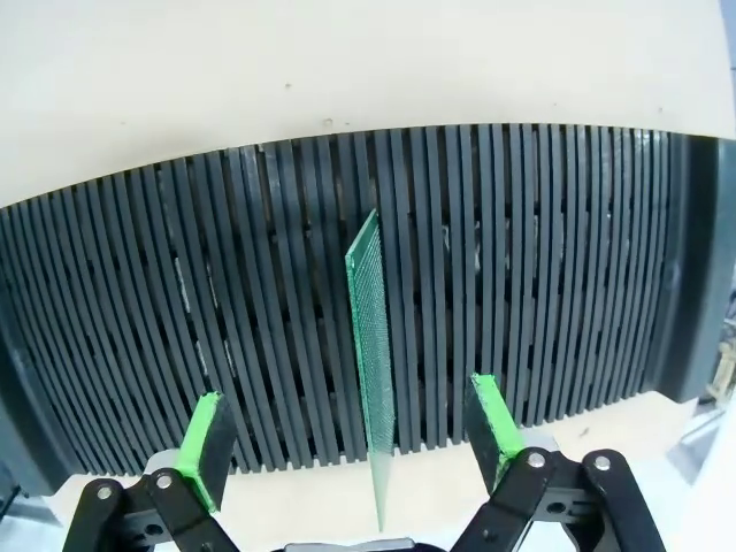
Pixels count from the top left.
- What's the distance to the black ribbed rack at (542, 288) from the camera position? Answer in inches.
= 8.0
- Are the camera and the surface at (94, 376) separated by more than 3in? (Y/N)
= Y
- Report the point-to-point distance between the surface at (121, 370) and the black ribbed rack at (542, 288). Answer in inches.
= 9.0
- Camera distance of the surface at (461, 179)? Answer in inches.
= 7.2
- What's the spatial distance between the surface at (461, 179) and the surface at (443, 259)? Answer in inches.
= 1.5
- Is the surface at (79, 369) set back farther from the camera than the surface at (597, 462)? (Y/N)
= Y
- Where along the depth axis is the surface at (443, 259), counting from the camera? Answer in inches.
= 7.8
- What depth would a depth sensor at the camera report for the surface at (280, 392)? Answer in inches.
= 8.2
